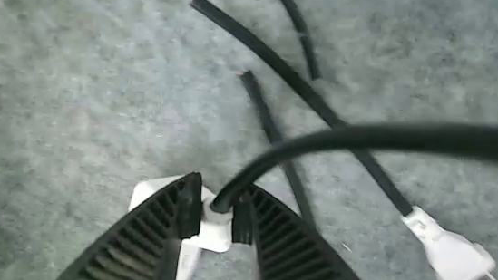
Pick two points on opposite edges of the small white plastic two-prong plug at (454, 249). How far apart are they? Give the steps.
True size ≈ 2.0 cm
Edge pixels: (430, 265), (469, 241)
Apparent size = √((469 - 430)² + (265 - 241)²) = 46 px
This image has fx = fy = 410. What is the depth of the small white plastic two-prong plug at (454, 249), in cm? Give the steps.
Distance = focal length · true size / apparent size = 410 · 2.0 / 46 = 17.8 cm
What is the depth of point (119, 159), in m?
0.19
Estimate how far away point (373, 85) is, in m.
0.17
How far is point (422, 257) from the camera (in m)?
0.19
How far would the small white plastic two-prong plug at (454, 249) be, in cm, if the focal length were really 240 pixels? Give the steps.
Distance = focal length · true size / apparent size = 240 · 2.0 / 46 = 10.4 cm
